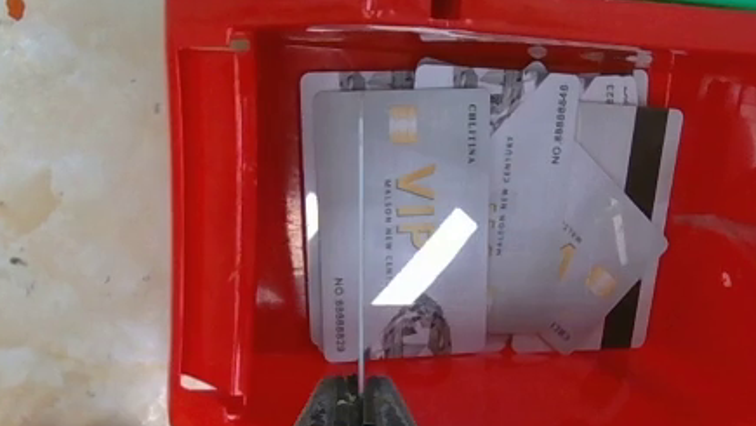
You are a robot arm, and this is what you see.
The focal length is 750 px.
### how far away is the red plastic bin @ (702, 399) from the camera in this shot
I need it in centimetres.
23.2 cm

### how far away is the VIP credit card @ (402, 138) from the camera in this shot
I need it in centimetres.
23.0 cm

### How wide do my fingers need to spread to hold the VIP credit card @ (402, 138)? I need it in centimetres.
5.3 cm

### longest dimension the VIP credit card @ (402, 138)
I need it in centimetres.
8.5 cm

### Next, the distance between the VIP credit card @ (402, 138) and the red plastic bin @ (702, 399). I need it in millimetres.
123 mm

